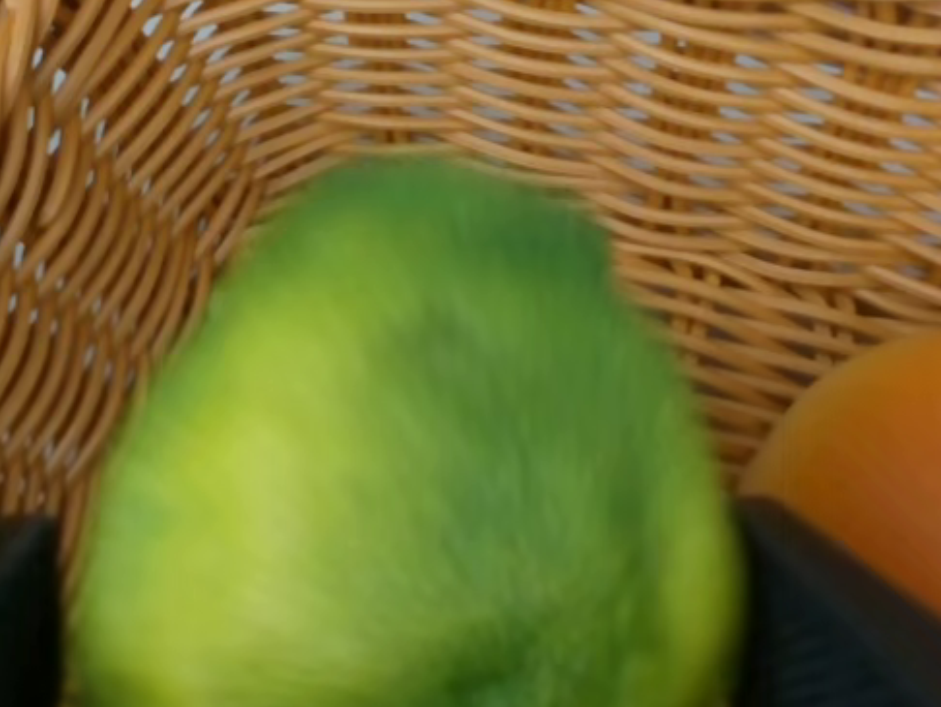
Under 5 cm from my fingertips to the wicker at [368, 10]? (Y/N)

N

